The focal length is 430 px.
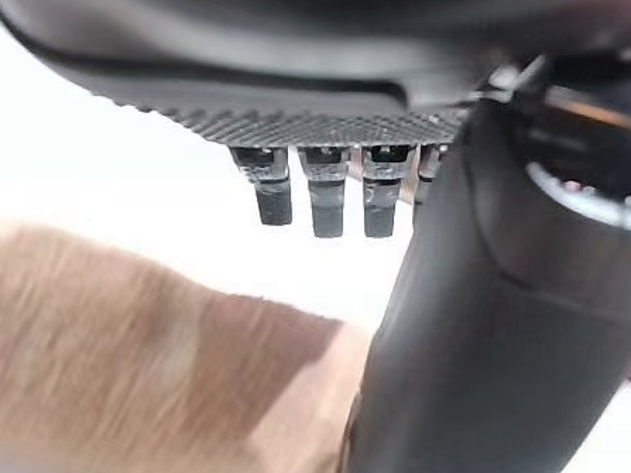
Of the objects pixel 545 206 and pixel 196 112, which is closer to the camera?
pixel 545 206

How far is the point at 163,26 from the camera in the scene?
0.051 m

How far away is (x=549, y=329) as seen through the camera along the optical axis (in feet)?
0.179

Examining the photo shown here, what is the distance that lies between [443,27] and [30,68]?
0.727ft

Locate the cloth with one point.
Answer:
(79, 362)

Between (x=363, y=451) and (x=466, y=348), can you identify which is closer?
(x=466, y=348)

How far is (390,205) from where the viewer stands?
0.500 ft

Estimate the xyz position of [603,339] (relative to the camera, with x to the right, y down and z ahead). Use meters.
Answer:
(0.038, 0.014, 0.054)

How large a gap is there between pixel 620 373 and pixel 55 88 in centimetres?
24.8

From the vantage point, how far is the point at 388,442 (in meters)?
0.075

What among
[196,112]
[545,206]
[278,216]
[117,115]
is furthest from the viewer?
[117,115]

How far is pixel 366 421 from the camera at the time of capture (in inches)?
3.21

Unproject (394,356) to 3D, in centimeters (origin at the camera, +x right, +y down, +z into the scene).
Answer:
(1.4, 2.1, 7.2)

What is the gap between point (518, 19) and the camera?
0.048 metres

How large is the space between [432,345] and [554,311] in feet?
0.058

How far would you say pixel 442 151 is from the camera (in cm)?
11.8

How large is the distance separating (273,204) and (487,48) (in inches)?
4.05

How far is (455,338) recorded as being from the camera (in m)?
0.060
